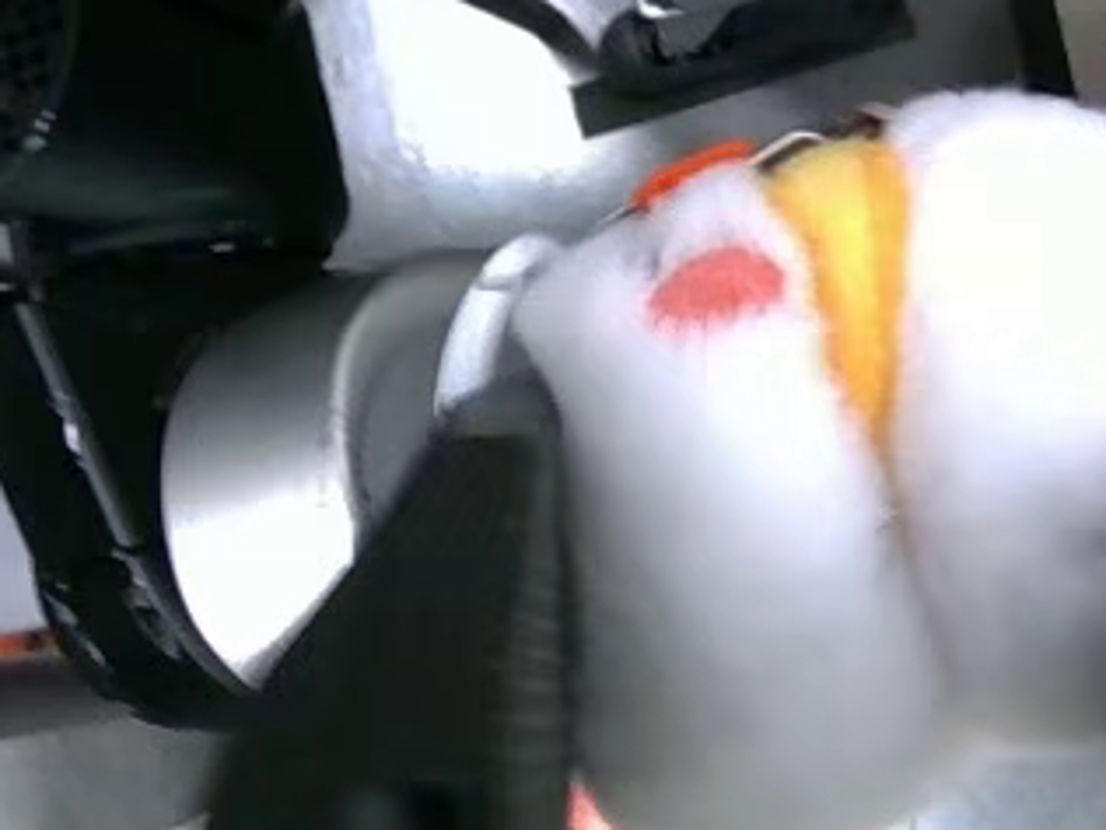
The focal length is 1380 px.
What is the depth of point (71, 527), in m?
0.255
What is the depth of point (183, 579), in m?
0.237
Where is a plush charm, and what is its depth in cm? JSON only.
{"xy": [873, 379], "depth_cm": 8.0}
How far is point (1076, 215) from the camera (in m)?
0.084
